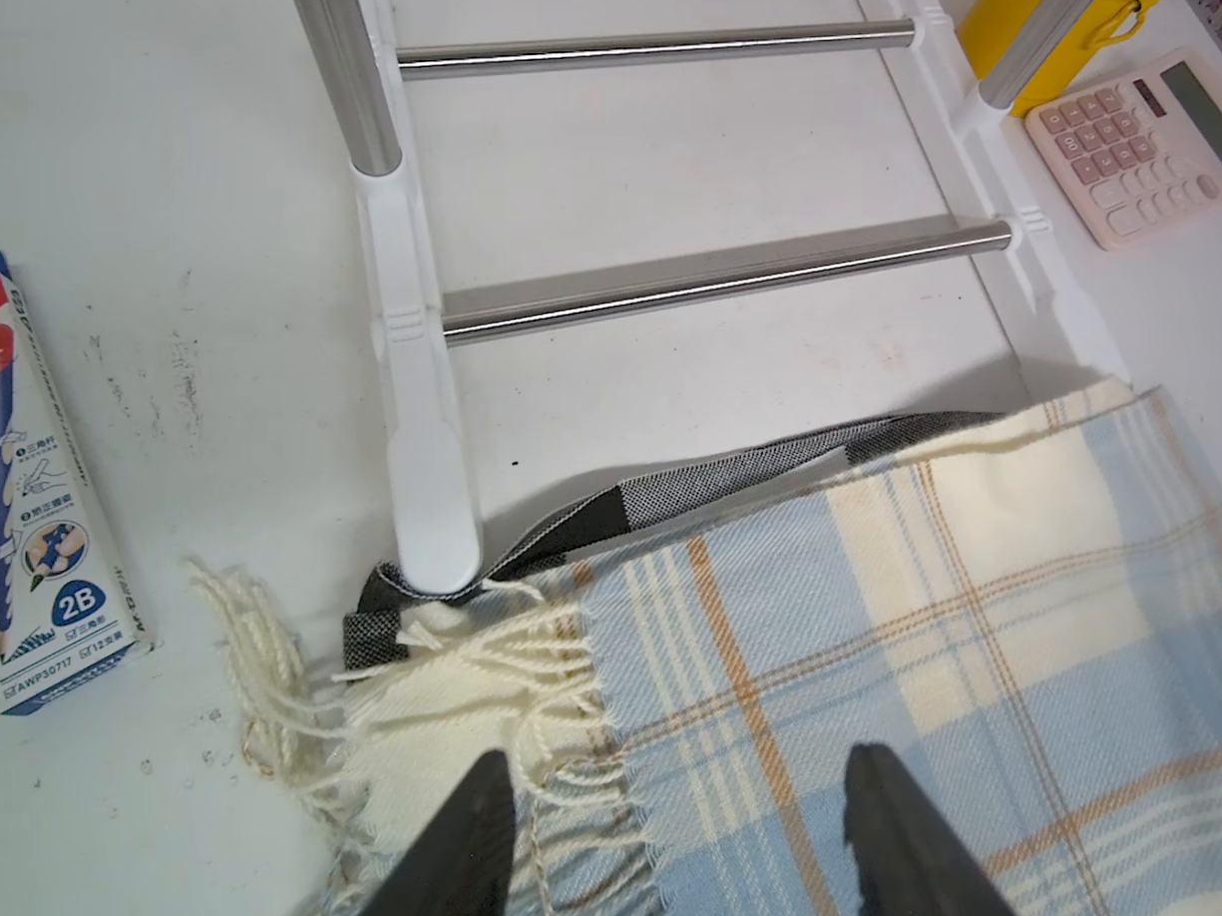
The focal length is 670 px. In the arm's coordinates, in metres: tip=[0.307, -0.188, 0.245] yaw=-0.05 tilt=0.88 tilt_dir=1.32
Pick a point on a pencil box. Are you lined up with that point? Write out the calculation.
Pencil box: at (16, 501)
Where the gripper would land if lowered vertically: (573, 717)
Gap right in the picture ≈ -0.234 m
Gap up in the picture ≈ 0.078 m
Picture right, in the arm's axes = (cos(yaw), sin(yaw)) = (cos(-0.05), sin(-0.05)) = (0.999, -0.050)
Picture up, in the arm's axes = (-sin(yaw), cos(yaw)) = (0.050, 0.999)
Move = gap right × picture right + gap up × picture up = -0.234 × (0.999, -0.050) + 0.078 × (0.050, 0.999) = (-0.230, 0.090) m
Target = tip + move = (0.307, -0.188) + (-0.230, 0.090) = (0.077, -0.098) m
Length of the move = √((-0.230)² + 0.090²) = 0.247 m
Lined up (within 0.02 m)? 0.247 ≥ 0.02, so no
